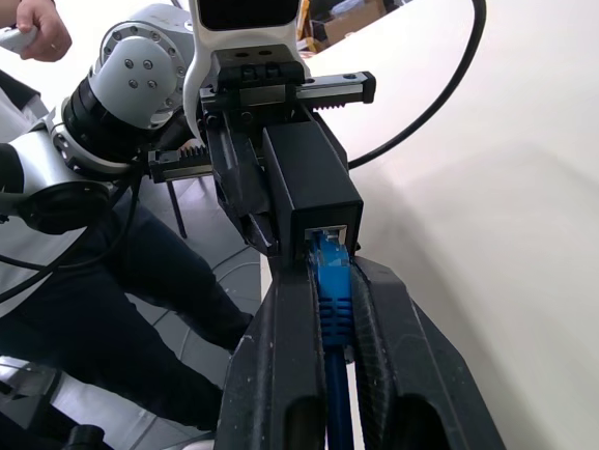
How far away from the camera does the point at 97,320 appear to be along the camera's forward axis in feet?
2.189

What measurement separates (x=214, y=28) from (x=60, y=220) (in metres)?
0.212

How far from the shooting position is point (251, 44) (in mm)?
170

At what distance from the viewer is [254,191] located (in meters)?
0.123

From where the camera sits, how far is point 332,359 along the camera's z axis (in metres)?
0.081

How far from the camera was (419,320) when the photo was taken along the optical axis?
69mm

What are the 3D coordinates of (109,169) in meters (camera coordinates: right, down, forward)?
(-0.134, -0.039, 0.284)

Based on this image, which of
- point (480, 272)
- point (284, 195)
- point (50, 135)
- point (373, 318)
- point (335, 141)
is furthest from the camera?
point (50, 135)

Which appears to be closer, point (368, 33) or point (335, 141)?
point (335, 141)

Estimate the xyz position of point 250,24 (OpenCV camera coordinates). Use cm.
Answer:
(-2.0, -8.0, 16.4)

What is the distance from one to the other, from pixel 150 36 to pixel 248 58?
0.326ft

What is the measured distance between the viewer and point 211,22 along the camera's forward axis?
0.158 m

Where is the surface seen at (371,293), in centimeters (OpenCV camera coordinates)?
(1.3, 1.3, 7.5)

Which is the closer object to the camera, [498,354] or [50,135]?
[498,354]

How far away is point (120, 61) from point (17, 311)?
1.756ft

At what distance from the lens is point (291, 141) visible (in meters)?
0.119

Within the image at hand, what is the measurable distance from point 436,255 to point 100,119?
8.69 inches

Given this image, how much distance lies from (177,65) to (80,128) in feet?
0.271

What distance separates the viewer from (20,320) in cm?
59.8

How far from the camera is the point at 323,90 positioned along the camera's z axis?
164mm

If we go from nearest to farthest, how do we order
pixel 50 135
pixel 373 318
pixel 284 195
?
1. pixel 373 318
2. pixel 284 195
3. pixel 50 135

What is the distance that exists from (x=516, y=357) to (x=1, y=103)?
729mm

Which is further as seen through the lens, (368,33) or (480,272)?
(368,33)
